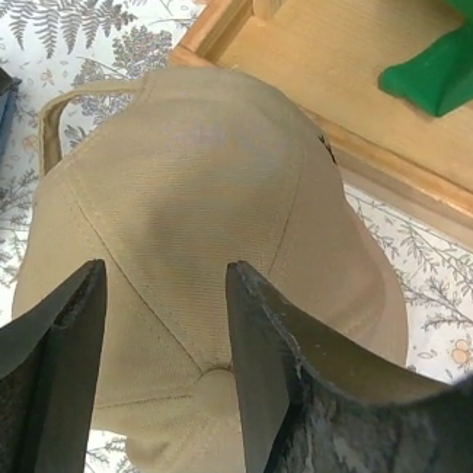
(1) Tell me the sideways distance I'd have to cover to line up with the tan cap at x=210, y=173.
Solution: 0.016 meters to the right.
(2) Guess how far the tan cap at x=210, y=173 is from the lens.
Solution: 0.205 meters.
